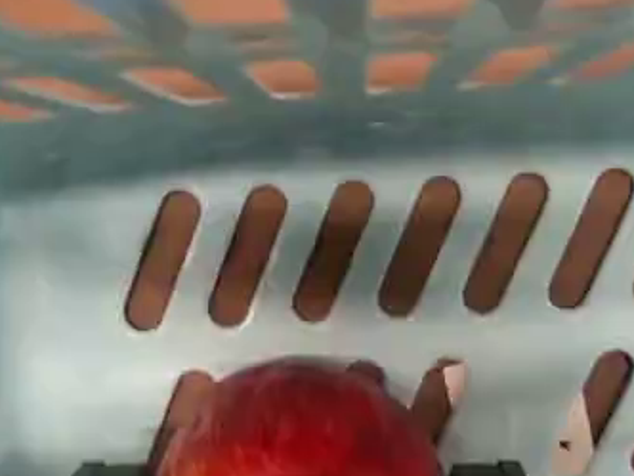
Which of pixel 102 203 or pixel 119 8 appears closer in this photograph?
pixel 119 8

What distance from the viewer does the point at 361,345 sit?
191mm

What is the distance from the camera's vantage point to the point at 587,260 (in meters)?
0.184

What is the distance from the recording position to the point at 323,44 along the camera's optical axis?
100mm

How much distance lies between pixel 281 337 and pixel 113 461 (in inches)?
2.23

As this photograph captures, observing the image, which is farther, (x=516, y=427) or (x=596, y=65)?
(x=516, y=427)

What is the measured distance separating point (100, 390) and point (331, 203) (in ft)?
0.256

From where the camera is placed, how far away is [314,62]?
11.5 centimetres

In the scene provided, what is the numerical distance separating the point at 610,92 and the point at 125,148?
0.119 m

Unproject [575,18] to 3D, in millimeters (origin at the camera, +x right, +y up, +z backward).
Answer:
(32, 27, -91)

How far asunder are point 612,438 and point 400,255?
0.075 meters

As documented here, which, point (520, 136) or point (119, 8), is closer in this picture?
point (119, 8)

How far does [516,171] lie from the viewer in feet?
0.598

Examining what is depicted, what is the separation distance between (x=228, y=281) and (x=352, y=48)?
9.8 cm

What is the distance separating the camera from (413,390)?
0.192 metres

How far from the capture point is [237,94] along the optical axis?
0.148 meters

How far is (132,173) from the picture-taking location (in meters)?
0.187

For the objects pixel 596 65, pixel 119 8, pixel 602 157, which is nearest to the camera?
pixel 119 8

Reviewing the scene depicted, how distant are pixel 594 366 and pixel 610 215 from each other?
0.040m

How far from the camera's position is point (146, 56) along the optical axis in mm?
104

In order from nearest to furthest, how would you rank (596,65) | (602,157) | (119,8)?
(119,8)
(596,65)
(602,157)

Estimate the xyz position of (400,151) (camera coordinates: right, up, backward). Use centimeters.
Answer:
(2.1, 2.1, -18.3)

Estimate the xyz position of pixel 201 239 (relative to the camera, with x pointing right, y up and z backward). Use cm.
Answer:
(-2.9, -0.1, -18.9)
